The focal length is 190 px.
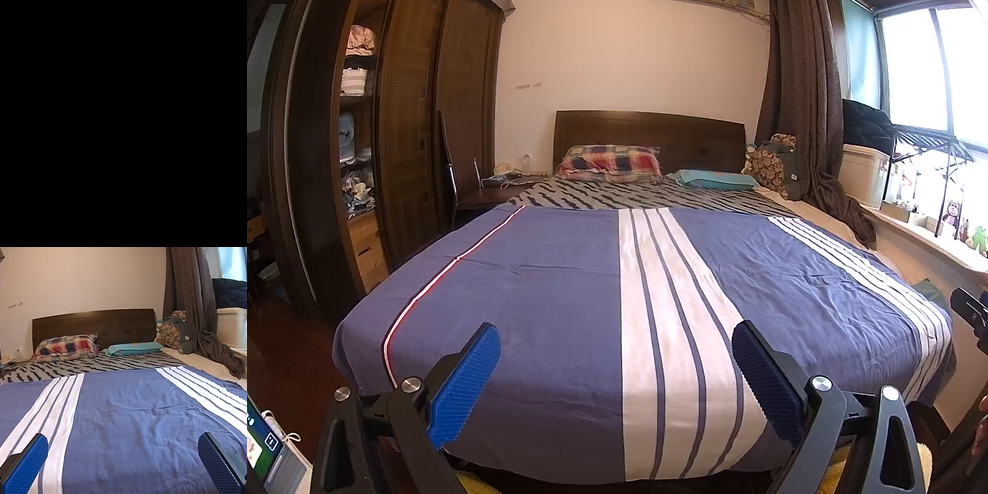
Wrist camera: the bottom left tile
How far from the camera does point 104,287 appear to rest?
2.129 meters

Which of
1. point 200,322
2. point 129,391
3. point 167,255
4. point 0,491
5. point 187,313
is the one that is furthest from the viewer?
point 167,255

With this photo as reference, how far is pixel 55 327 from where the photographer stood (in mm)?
2089

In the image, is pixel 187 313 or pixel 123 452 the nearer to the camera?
pixel 123 452

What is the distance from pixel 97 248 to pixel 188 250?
1.199 metres

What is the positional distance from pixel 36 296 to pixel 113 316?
103.3cm

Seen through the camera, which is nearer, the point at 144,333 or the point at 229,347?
the point at 229,347

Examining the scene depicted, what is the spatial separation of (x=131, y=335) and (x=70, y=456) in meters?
1.929

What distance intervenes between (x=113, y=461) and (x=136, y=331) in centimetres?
195.6

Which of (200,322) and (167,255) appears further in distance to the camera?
(167,255)

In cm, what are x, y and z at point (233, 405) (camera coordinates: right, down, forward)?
(39.8, 12.1, 58.0)

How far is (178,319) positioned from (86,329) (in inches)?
41.37

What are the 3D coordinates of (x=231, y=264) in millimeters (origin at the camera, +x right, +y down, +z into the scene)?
(1187, -1197, 1553)

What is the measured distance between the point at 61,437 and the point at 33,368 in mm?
1276

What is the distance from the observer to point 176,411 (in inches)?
23.55

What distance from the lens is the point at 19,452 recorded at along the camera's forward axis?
1.280 feet

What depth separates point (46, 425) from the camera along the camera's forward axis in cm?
53.6

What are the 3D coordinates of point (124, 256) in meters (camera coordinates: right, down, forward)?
(0.021, -1.466, 2.059)

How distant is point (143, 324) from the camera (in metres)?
2.198

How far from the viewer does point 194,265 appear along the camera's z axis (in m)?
1.371

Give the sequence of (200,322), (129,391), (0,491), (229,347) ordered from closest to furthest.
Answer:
(0,491) < (129,391) < (229,347) < (200,322)

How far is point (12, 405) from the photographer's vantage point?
0.705m

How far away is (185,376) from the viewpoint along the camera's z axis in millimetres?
1012
